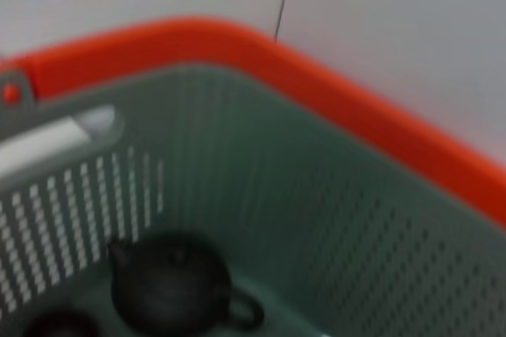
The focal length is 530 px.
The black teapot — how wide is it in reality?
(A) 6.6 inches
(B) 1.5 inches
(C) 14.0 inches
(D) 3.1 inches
D
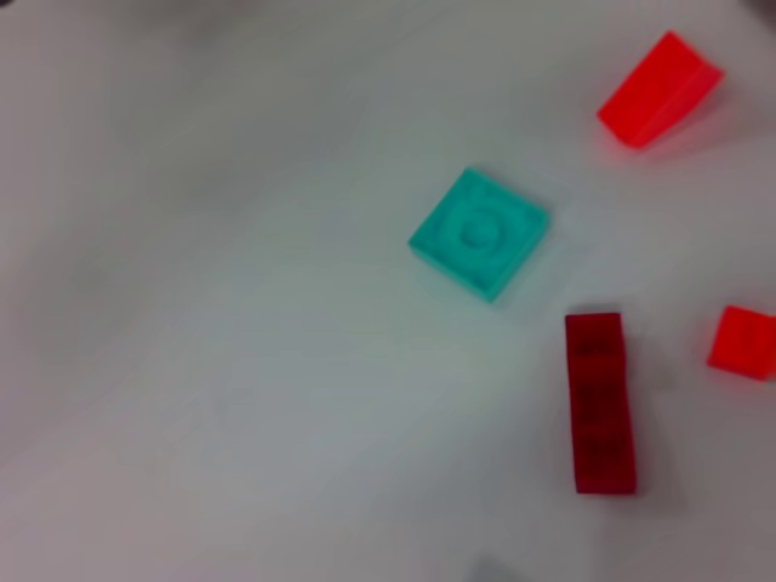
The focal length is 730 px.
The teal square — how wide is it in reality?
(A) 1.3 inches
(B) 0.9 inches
A
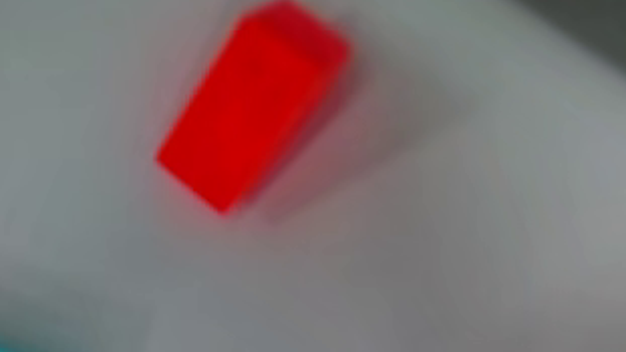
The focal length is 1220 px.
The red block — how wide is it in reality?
0.7 inches
